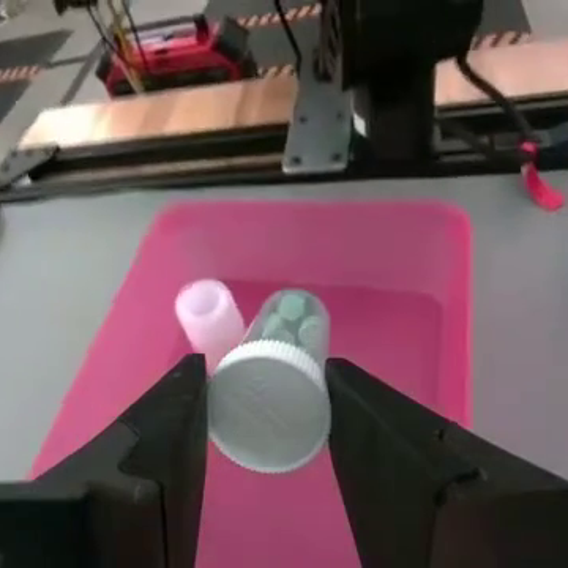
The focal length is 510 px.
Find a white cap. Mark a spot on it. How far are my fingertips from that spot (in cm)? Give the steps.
Where the fingertips would meet: at (269, 378), depth ~ 11.0 cm
White cap: at (269, 399), depth ~ 10.2 cm
Ahead = object depth - fingertip depth = 10.2 - 11.0 = -0.8 cm
Right of the fingertips ~ -0.1 cm
Down from the fingertips ~ 0.3 cm
Straight-line distance = sqrt(ahead**2 + right**2 + down**2) = sqrt((-0.8)**2 + (-0.1)**2 + 0.3**2) = 0.9 cm
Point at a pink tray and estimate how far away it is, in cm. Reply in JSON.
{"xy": [373, 253], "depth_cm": 29.7}
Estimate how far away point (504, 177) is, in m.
0.344
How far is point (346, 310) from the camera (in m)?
0.312
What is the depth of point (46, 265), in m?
0.408
